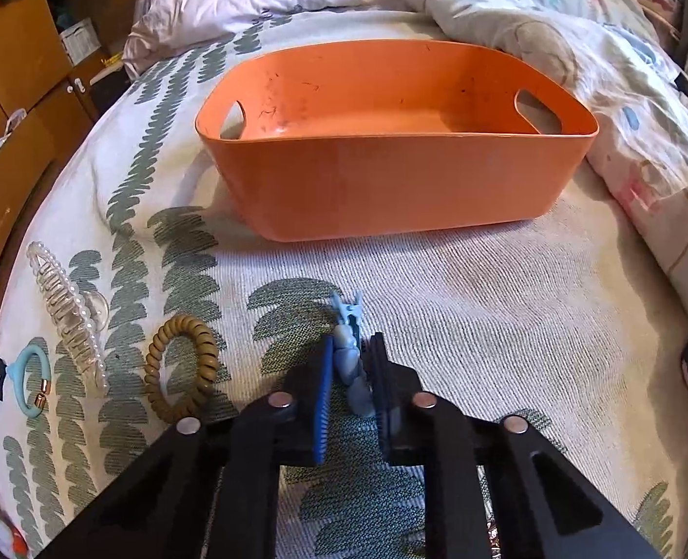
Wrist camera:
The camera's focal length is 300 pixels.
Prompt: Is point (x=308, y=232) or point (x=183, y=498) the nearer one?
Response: Point (x=183, y=498)

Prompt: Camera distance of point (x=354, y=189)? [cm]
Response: Around 11.5cm

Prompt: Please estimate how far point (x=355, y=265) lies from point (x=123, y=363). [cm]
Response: Around 15.6cm

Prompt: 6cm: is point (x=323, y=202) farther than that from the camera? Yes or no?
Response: Yes

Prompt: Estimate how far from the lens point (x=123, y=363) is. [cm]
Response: Around 14.7cm

